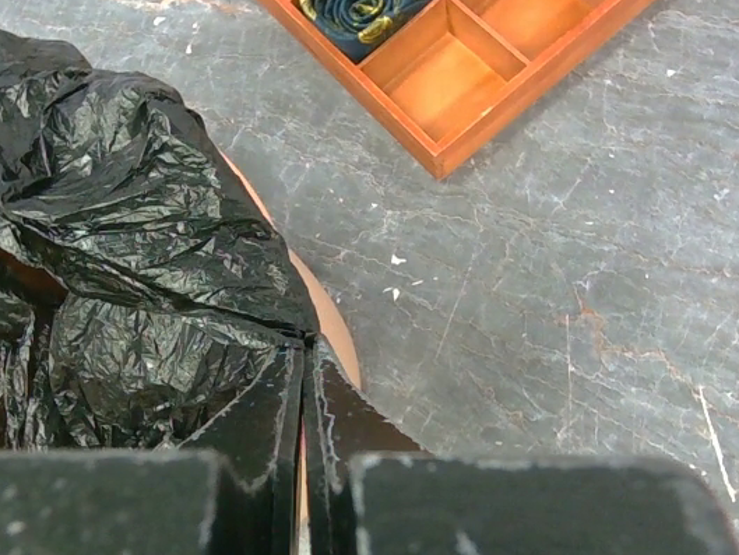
[INFO] extra depth of point (2, 316) over the bag at (126, 199): 2.4 inches.
[INFO] point (39, 4) depth (from camera): 21.9 inches.
[INFO] shallower of point (520, 332) and point (78, 242): Point (78, 242).
